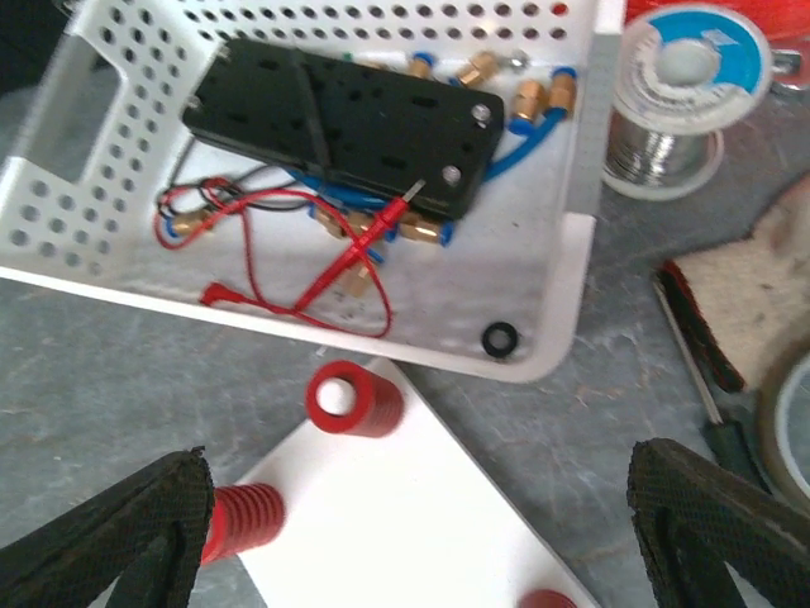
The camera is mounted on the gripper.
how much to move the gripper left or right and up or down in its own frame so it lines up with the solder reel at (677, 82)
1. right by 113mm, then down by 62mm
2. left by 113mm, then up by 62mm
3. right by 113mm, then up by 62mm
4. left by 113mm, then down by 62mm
3
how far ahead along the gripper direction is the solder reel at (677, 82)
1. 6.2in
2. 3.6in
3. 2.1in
1
